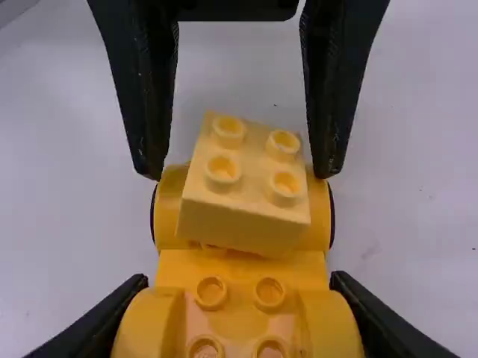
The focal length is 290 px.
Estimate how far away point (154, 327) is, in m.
0.065
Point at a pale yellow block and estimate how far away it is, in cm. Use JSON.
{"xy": [243, 183], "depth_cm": 7.8}
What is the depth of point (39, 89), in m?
0.206
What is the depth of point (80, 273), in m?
0.112
